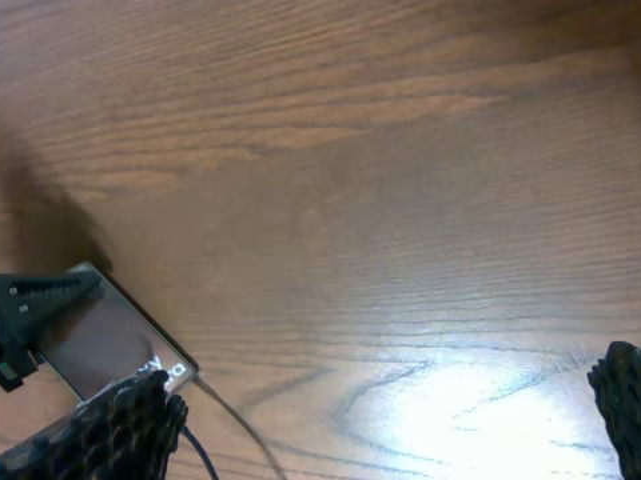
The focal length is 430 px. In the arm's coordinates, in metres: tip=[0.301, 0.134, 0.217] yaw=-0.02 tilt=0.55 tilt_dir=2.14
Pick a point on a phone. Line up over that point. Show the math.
Phone: pixel (95, 346)
Where the gripper would land: (469, 293)
Gap right in the picture ≈ -0.324 m
Gap up in the picture ≈ -0.057 m
Picture right, in the arm's axes = (cos(yaw), sin(yaw)) = (cos(-0.02), sin(-0.02)) = (1.000, -0.020)
Picture up, in the arm's axes = (-sin(yaw), cos(yaw)) = (0.020, 1.000)
Move = gap right * picture right + gap up * picture up = -0.324 * (1.000, -0.020) + (-0.057) * (0.020, 1.000) = (-0.325, -0.051) m
New position = tip + move = (0.301, 0.134) + (-0.325, -0.051) = (-0.024, 0.083) m
Distance to move = sqrt((-0.325)^2 + (-0.051)^2) = 0.329 m
Lined up before the move (within 0.02 m)? 0.329 >= 0.02, so no
